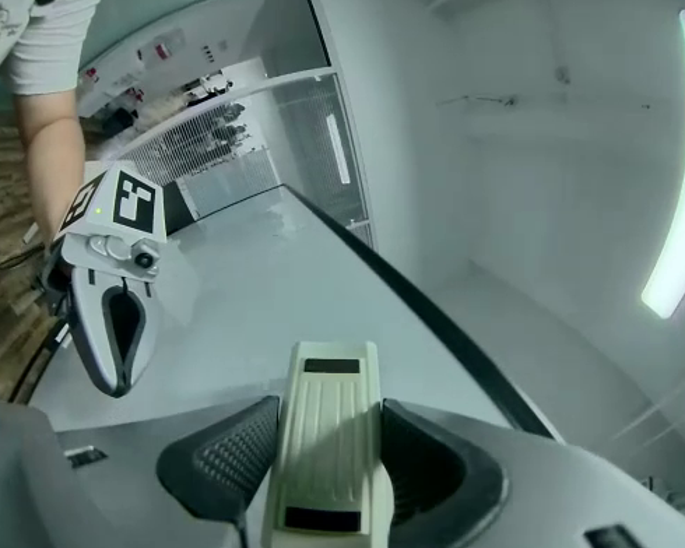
Looking at this photo, is the eraser @ <327, 453> or the spot at pixel <348, 112> farther from where the picture was taken?
spot at pixel <348, 112>
depth from camera for the spot at pixel <312, 443>
I need it in cm. Leave out the unit.
7.6
camera to the spot at pixel <450, 192> distance pls
I need it in cm. Leave out the unit.
206.1
Can you tell how far the spot at pixel <256, 467> is from the camera, in cm? Leave out the unit.
6.0
